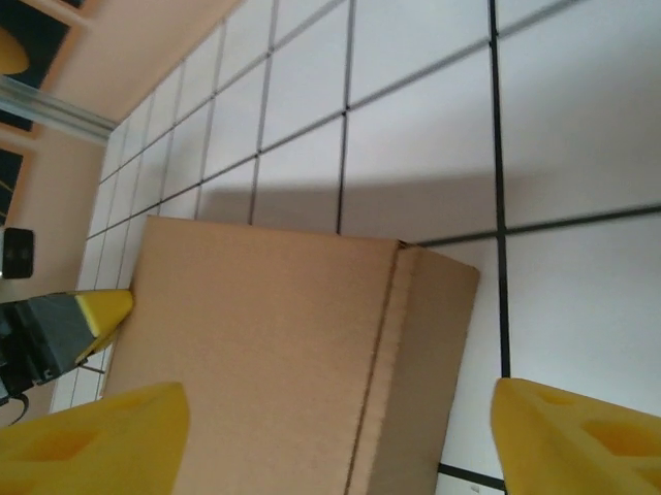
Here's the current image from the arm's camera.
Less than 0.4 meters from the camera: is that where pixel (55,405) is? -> Nope
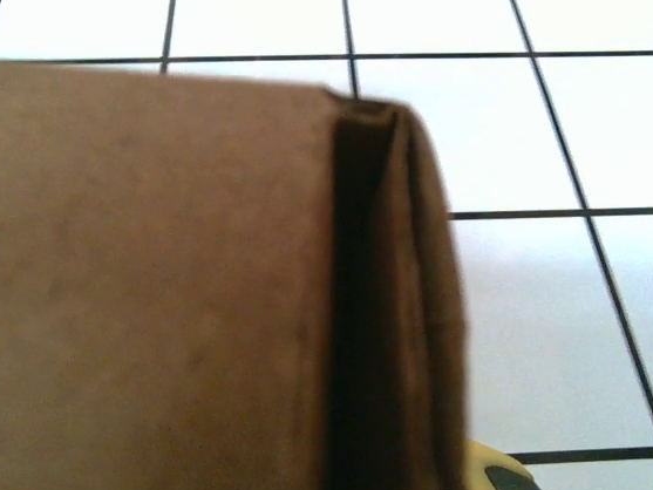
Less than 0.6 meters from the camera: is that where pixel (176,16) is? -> Yep
